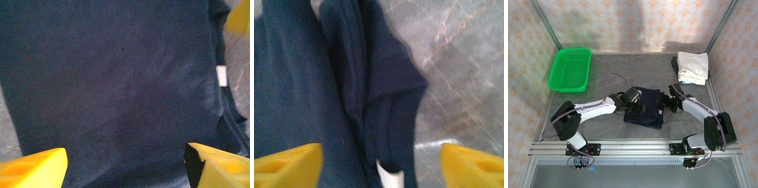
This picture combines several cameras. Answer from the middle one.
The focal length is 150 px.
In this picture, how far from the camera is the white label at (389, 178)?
4.8 inches
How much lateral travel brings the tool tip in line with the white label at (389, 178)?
0.3 inches right
